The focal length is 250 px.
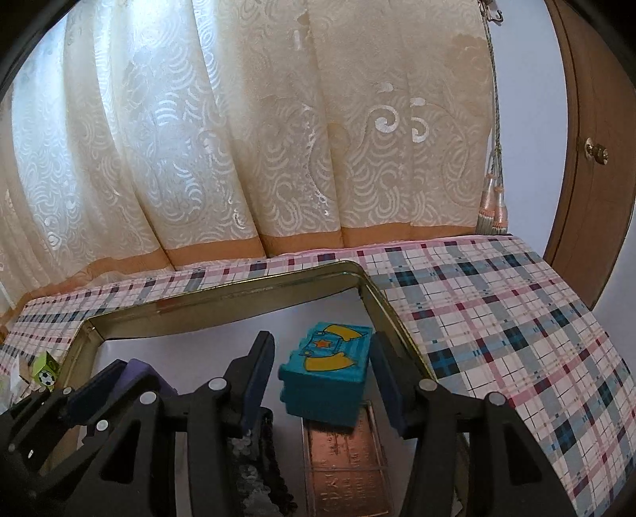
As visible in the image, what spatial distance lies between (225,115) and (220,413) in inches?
10.34

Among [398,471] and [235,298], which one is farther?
[235,298]

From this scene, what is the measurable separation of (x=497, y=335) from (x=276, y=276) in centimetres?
20.4

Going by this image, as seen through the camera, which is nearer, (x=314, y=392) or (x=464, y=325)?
(x=314, y=392)

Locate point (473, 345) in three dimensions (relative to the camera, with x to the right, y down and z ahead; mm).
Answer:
(129, 61, 172)

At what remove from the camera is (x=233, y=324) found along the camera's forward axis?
205 millimetres

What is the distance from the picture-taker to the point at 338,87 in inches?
7.33

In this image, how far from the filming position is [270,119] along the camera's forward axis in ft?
0.690

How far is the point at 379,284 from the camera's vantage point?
252mm

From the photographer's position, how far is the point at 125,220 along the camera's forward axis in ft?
0.826

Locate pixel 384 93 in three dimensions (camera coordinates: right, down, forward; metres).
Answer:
(0.063, -0.179, 0.188)

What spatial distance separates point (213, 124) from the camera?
0.661ft

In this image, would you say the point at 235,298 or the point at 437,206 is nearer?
the point at 235,298

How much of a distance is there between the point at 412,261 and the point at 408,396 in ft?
0.736

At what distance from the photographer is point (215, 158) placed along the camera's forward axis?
22.4 centimetres

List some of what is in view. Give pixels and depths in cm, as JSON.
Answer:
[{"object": "gold tin", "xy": [223, 296], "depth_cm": 19.5}]

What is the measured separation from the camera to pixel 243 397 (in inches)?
2.83

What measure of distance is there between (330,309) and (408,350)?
8.7 centimetres
